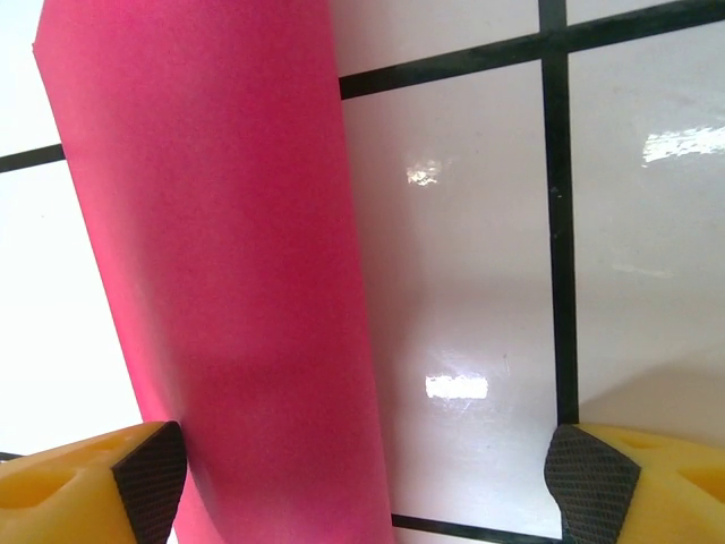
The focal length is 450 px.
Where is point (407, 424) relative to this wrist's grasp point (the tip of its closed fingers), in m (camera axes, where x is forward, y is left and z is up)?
(0.006, -0.008, 0.002)

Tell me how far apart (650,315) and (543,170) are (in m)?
0.031

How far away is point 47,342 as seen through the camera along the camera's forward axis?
13.4 cm

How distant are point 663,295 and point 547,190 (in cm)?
2.6

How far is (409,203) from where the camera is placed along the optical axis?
8.4cm

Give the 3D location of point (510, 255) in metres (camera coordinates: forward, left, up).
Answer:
(0.080, -0.027, 0.004)

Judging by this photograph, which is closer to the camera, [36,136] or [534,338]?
[534,338]

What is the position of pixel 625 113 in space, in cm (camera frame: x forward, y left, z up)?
(6.8, -4.0, 2.5)

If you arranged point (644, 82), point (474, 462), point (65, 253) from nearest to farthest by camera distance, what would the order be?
point (644, 82)
point (474, 462)
point (65, 253)

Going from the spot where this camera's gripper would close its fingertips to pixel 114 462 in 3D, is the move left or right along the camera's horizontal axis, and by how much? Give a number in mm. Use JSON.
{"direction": "left", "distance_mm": 42}

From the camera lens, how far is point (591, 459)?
0.261 feet

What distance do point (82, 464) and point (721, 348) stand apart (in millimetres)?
106

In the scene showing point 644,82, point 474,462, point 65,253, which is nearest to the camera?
point 644,82

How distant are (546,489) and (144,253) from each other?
0.096 metres

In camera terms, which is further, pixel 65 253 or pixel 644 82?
pixel 65 253

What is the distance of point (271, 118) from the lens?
0.243 feet

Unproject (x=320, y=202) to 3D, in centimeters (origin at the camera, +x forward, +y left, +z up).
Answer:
(8.2, 0.8, 1.4)

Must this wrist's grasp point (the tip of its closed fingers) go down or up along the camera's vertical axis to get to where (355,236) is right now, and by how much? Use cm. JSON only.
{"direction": "up", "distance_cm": 4.2}

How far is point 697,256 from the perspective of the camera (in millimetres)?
70

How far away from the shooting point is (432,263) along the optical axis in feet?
0.281

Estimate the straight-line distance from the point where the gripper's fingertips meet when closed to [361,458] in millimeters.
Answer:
9

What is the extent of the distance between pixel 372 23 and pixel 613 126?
0.043 meters

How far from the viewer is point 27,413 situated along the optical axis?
150 millimetres

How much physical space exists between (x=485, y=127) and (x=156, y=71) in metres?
0.056

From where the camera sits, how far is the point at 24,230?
12.2 centimetres

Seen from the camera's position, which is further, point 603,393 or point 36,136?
point 36,136

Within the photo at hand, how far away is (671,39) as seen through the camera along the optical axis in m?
0.063
